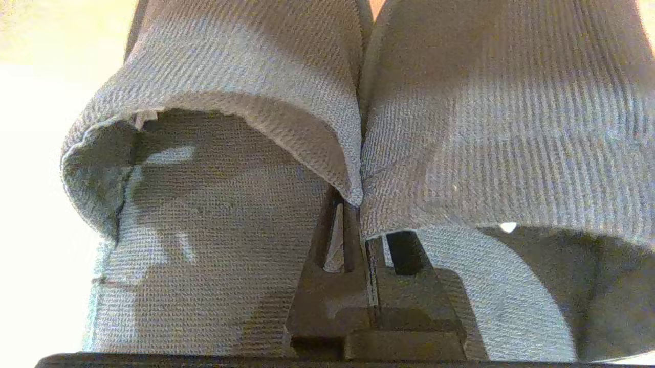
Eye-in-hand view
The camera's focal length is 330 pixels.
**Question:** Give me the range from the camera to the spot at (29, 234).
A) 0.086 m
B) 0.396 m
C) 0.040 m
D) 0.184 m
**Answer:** D) 0.184 m

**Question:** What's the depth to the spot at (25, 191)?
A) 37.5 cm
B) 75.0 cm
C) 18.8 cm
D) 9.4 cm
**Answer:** C) 18.8 cm

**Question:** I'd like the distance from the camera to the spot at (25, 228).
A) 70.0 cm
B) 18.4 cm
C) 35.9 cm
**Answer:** B) 18.4 cm

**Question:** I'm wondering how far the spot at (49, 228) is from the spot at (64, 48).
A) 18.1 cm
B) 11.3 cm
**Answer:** B) 11.3 cm

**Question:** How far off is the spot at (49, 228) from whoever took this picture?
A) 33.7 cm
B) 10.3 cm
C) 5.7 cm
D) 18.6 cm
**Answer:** D) 18.6 cm

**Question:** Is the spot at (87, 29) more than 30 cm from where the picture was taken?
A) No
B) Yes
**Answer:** A) No

